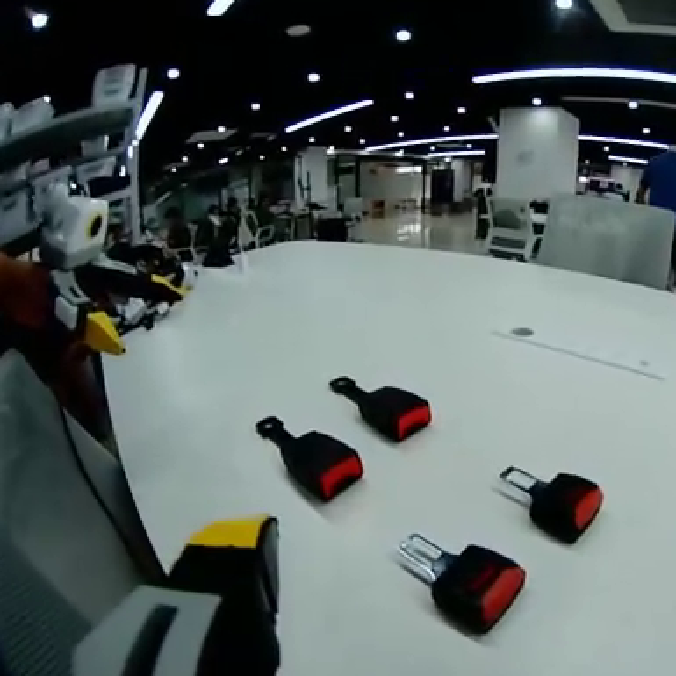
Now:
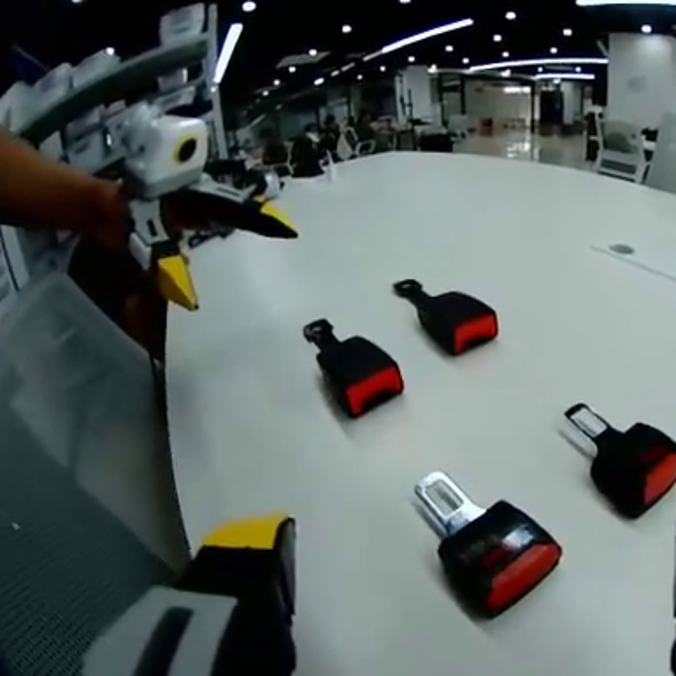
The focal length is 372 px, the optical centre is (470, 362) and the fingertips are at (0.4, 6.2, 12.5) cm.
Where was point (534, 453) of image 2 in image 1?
[481, 508]
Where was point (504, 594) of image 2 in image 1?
[493, 610]
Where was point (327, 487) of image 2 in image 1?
[317, 560]
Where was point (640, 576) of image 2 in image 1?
[588, 587]
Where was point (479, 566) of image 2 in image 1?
[470, 592]
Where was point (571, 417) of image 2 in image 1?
[505, 477]
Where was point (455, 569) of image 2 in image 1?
[448, 601]
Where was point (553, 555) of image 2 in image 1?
[521, 577]
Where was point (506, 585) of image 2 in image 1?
[493, 603]
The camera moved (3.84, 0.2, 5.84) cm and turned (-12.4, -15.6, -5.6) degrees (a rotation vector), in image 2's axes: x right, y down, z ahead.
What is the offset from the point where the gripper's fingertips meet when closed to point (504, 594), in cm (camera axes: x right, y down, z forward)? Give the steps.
Same point in image 1: (493, 610)
Lens distortion: too large to triangulate
Estimated depth ≈ 14.6 cm
Right of the camera ≈ 1.6 cm
Down from the camera ≈ 10.7 cm
Offset = (right, down, depth) - fingertips = (1.6, 10.7, 14.6) - (0.4, 6.2, 12.5) = (1.2, 4.5, 2.1) cm
Between the fingers? no
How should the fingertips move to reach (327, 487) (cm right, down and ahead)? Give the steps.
Same point in image 1: (317, 560)
Lens distortion: too large to triangulate
Estimated depth ≈ 21.7 cm
Right of the camera ≈ -9.2 cm
Down from the camera ≈ 8.1 cm
Offset = (right, down, depth) - fingertips = (-9.2, 8.1, 21.7) - (0.4, 6.2, 12.5) = (-9.6, 1.9, 9.2) cm
Between the fingers? no
